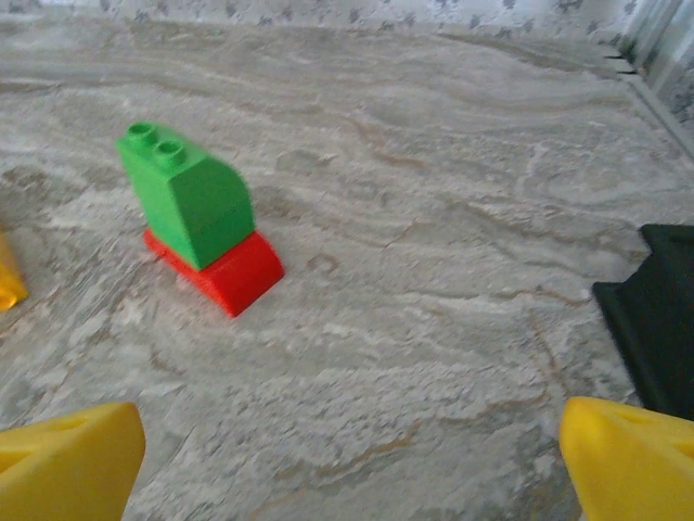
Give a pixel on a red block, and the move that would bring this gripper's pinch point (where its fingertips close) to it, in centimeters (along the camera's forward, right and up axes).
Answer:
[245,276], offset (8.8, -4.5, 2.9)

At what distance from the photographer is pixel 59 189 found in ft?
0.74

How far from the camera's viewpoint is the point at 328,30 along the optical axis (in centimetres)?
36.6

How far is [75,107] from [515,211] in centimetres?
28.4

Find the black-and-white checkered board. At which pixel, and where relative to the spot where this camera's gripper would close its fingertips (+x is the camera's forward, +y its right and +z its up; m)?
(656, 315), offset (0.071, 0.119, 0.014)

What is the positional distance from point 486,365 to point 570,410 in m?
0.08

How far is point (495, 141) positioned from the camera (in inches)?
10.75

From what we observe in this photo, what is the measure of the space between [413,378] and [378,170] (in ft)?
0.42

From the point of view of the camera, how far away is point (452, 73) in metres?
0.33

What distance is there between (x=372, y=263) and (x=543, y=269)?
8.4 centimetres

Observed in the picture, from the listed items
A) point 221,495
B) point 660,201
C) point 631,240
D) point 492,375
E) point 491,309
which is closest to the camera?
point 221,495

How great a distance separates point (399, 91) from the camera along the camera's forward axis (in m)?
0.31

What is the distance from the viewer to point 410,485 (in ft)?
0.47

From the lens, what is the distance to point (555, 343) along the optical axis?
0.18m

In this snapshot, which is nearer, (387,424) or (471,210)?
(387,424)

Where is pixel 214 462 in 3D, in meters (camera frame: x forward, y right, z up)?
(0.145, -0.046, -0.070)

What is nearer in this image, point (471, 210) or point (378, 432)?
point (378, 432)

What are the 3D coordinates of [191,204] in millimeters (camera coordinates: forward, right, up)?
(149, -56, 20)

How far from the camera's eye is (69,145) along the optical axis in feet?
0.82
